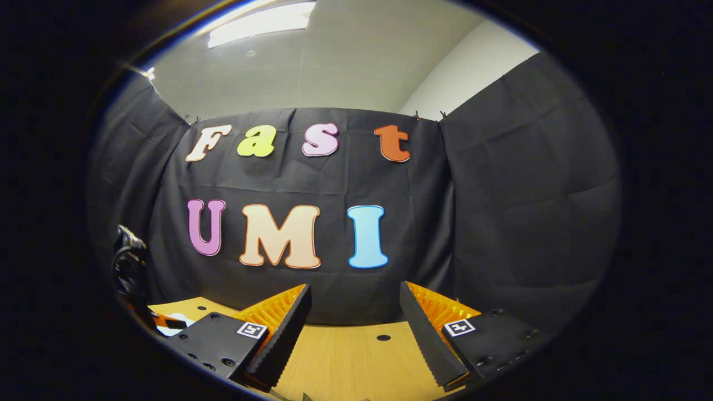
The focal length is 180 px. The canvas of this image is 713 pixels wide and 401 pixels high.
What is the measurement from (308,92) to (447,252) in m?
2.176

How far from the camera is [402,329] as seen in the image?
0.607 metres

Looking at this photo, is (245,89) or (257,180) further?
(245,89)

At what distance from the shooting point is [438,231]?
2.645 feet

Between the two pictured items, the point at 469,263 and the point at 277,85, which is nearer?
the point at 469,263

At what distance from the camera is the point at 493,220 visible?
60.0 centimetres

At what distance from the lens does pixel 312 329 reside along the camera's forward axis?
588 mm

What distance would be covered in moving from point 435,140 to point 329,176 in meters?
0.687

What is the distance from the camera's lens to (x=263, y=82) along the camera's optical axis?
1.308 meters

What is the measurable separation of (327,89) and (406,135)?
4.526 feet

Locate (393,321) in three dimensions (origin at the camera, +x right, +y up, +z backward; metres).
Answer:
(0.174, -0.630, -0.667)

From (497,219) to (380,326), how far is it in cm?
75.5

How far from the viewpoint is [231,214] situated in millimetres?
662

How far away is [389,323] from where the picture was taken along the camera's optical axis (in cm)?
66.6

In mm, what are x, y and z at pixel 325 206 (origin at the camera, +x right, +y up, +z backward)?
(-137, -7, -760)

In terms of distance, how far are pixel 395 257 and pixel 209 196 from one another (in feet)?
3.123

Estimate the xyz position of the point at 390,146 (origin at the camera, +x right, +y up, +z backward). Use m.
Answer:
(0.176, 0.352, -0.884)

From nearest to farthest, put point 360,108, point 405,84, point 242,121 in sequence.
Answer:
point 242,121
point 405,84
point 360,108

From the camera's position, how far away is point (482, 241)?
2.093 feet

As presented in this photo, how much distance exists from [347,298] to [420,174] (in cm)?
75.4

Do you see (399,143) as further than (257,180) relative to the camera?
Yes

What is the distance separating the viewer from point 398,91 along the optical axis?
1627 millimetres

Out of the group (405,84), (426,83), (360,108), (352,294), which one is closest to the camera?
(352,294)
